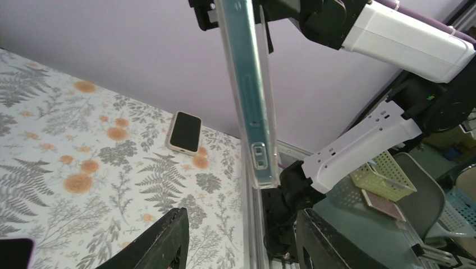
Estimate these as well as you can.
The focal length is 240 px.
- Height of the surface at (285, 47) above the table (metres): 0.277
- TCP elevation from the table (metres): 0.330
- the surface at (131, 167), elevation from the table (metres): 0.000
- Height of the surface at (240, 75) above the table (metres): 0.374
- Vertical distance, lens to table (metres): 0.405
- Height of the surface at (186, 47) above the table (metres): 0.167
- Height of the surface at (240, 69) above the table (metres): 0.376
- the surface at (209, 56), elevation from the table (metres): 0.169
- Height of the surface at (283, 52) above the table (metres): 0.263
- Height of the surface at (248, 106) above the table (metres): 0.365
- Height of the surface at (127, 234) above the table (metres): 0.000
